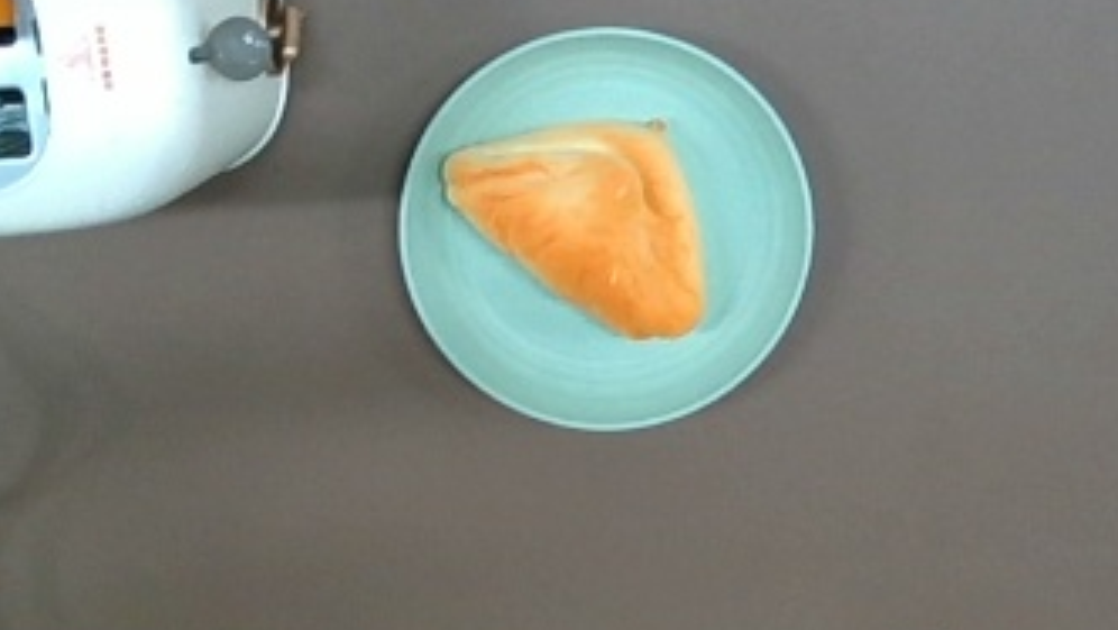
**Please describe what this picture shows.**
The picture shows a golden-brown piece of bread or pastry on a pale turquoise plate, set on a grey-brown surface with part of a white appliance, apparently a toaster, at the upper left.

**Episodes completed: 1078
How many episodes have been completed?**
A total of 1078 episodes have been completed.

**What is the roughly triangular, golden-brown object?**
It is a piece of bread or pastry.

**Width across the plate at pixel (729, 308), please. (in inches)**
The plate at pixel (729, 308): about 7.9 inches.

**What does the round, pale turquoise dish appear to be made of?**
Possibly plastic

